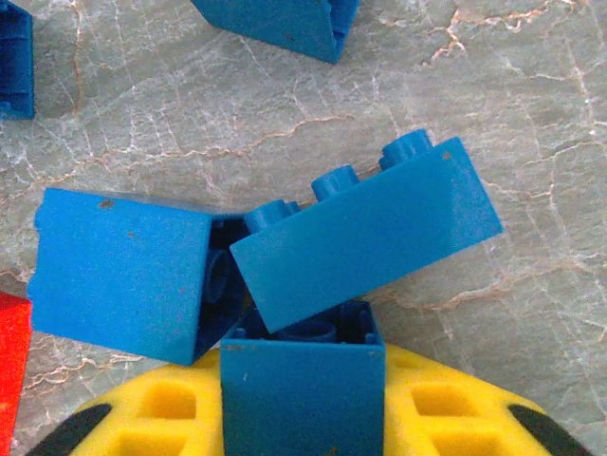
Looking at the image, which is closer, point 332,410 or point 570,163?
point 332,410

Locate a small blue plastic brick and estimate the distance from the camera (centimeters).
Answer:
(302,404), 6.7 centimeters

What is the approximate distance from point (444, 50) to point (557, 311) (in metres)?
0.072

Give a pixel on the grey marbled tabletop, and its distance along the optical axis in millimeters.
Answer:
[531, 114], 92 millimeters

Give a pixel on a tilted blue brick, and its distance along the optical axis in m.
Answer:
[370,233], 0.069 m

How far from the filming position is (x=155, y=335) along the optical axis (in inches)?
2.98

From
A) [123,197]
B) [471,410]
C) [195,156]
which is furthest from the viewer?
[195,156]

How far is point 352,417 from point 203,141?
0.261 feet

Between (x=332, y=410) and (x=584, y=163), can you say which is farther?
(x=584, y=163)

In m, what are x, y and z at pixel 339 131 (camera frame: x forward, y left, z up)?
(0.100, -0.008, 0.025)

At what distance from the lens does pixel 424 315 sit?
0.098m

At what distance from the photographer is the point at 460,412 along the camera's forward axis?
0.065 metres

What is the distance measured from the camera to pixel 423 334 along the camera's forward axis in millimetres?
99

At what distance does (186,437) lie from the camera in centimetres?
5.7

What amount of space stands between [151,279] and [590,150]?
107mm

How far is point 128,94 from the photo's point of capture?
0.354 ft

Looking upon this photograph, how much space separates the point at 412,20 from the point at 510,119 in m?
0.036

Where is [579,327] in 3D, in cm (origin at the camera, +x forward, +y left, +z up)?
(9.3, -6.9, -2.6)

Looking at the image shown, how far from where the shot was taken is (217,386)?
0.070m

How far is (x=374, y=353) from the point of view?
6.6 cm
